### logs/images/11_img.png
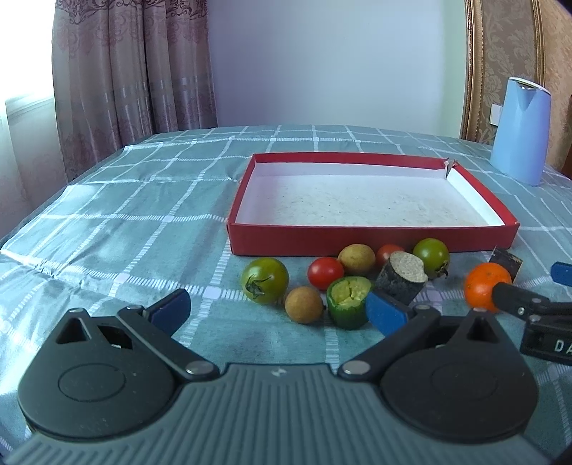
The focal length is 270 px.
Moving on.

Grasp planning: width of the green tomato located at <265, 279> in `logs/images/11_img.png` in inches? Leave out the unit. 1.3
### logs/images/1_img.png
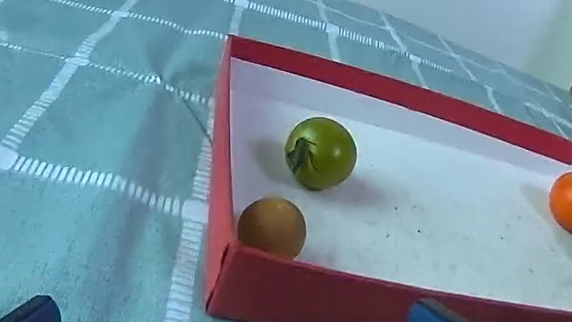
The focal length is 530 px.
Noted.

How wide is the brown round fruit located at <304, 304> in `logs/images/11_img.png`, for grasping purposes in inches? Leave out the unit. 1.0
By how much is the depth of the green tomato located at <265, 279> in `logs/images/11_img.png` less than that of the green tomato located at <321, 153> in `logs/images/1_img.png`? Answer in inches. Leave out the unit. 2.5
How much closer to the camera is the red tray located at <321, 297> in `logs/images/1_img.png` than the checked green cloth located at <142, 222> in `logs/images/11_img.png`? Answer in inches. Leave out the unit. 4.9
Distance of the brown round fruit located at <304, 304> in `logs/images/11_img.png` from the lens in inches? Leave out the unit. 6.7
